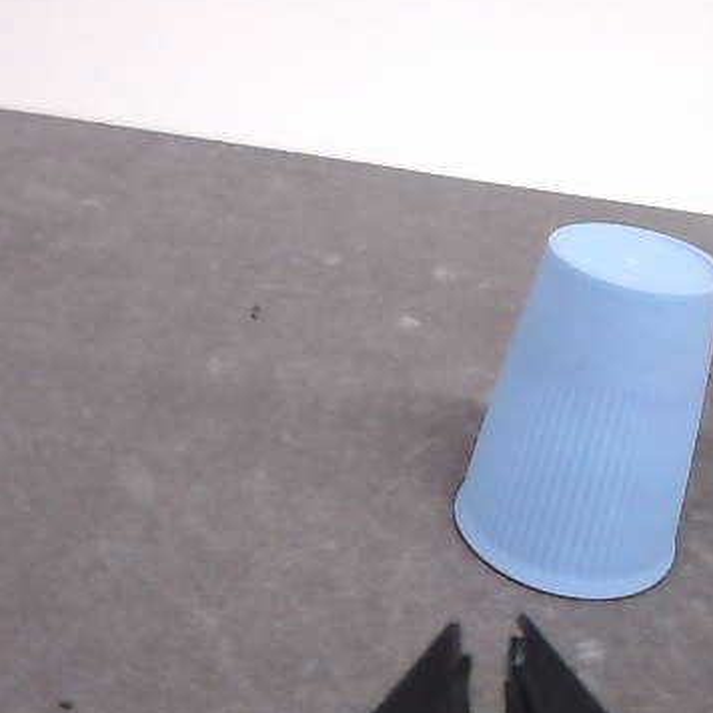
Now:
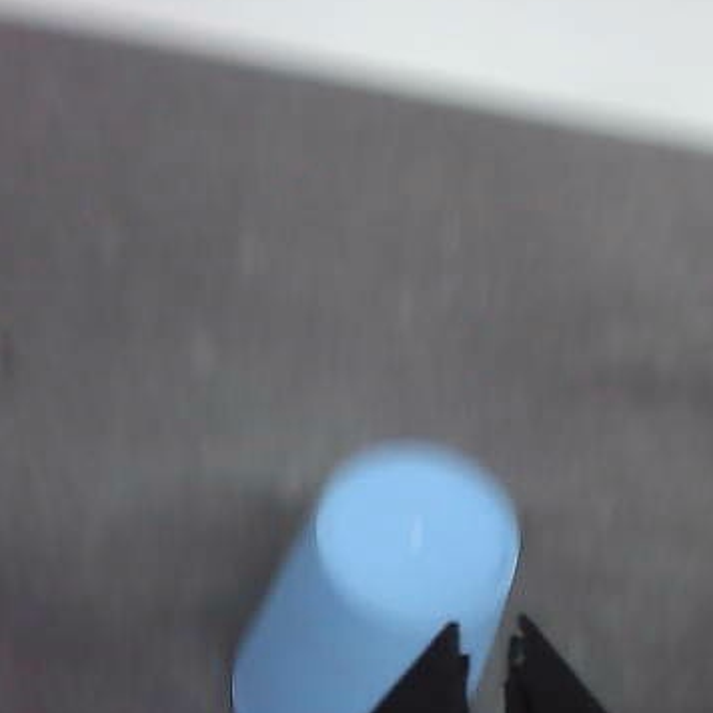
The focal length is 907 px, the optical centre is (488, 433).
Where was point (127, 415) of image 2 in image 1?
[351, 353]
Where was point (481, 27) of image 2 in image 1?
[623, 143]
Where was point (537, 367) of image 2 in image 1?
hidden
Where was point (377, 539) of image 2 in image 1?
[603, 260]
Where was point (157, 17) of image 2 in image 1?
[362, 151]
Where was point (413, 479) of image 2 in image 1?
[626, 242]
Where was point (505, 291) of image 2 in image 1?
hidden
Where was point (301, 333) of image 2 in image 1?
[490, 319]
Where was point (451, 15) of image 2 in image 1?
[598, 134]
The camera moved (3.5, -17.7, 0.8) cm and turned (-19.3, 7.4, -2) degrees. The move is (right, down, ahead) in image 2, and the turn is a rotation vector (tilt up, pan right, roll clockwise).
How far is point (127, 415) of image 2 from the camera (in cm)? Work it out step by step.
In image 1: (351, 353)
Lens distortion: small
Corrected for the turn = (351, 353) rotated by (19.3, -7.4, 2) degrees = (217, 7)
Parallax in y = 7 − 415 = -408 px
Pixels from centre = 7 − 433 = -426 px
Depth = (focal length × move down − pixels from centre × move ahead) ÷ parallax = (907 × (-17.7) − (-426) × 0.8) ÷ (-408) = (-16053.9 − (-340.8)) ÷ (-408) = -15713.1 ÷ (-408) = 38.5 cm
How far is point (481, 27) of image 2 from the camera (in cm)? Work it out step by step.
In image 1: (623, 143)
Lens distortion: small
Corrected for the turn = (623, 143) rotated by (19.3, -7.4, 2) degrees = (536, -240)
Parallax in y = -240 − 27 = -267 px
Pixels from centre = -240 − 433 = -673 px
Depth = (focal length × move down − pixels from centre × move ahead) ÷ parallax = (907 × (-17.7) − (-673) × 0.8) ÷ (-267) = (-16053.9 − (-538.4)) ÷ (-267) = -15515.5 ÷ (-267) = 58.1 cm
